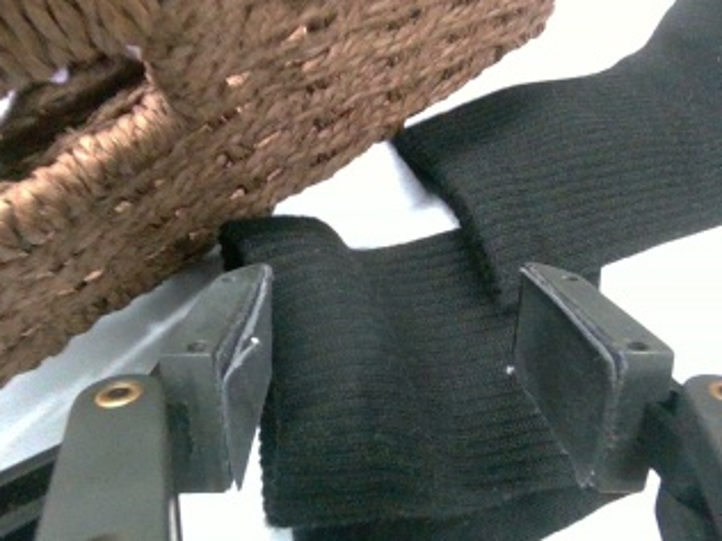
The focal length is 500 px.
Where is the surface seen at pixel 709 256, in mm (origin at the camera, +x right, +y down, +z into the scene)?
(113, -4, 163)

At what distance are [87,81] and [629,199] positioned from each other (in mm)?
174

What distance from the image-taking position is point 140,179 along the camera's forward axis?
10.8cm

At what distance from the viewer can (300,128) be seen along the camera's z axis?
5.27 inches

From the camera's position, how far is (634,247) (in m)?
0.149

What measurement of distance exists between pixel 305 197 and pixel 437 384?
2.89 inches

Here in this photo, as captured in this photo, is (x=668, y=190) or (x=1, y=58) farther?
(x=668, y=190)

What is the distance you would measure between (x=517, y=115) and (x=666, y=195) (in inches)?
2.06

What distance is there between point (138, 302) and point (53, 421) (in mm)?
37

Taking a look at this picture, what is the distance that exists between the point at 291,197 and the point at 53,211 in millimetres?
77

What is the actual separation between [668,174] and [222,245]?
5.46 inches

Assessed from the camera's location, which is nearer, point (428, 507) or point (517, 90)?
point (428, 507)

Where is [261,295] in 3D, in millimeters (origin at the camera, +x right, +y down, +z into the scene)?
(-18, 5, 90)

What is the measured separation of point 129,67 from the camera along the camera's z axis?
0.159 m

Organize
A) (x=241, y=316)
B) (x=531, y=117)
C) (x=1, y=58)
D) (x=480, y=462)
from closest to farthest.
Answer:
(x=1, y=58), (x=241, y=316), (x=480, y=462), (x=531, y=117)

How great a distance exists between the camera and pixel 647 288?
0.157 meters

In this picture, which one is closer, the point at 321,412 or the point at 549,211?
the point at 321,412

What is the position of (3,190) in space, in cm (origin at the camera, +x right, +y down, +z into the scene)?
(-6.3, -1.4, 8.5)

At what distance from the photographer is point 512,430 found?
112 mm

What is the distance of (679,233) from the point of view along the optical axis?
6.06 inches

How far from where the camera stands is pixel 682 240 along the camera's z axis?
0.165 metres

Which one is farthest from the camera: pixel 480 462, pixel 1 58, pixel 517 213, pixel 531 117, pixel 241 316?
pixel 531 117

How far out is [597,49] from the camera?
0.194 m
